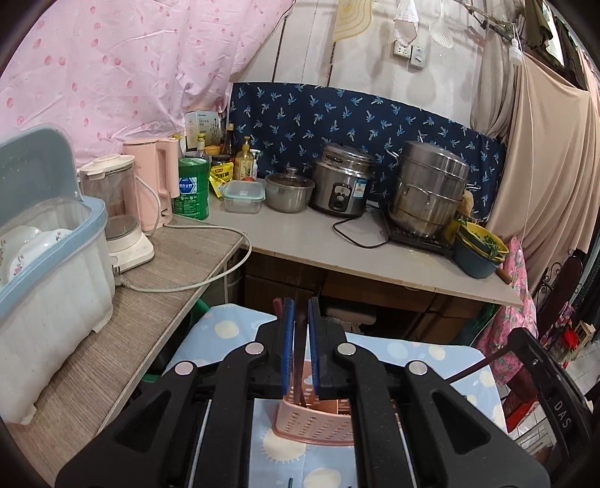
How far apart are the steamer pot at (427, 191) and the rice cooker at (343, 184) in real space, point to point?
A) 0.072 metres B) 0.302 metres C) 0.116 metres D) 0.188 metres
B
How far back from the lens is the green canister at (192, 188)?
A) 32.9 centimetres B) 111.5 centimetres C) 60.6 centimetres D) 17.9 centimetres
C
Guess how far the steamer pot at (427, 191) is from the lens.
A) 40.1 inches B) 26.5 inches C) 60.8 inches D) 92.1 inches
B
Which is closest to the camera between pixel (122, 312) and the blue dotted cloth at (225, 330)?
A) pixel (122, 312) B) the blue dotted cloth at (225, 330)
A
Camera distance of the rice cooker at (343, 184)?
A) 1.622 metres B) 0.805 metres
B
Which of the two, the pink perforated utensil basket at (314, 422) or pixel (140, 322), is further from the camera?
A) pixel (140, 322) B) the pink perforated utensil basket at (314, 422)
A
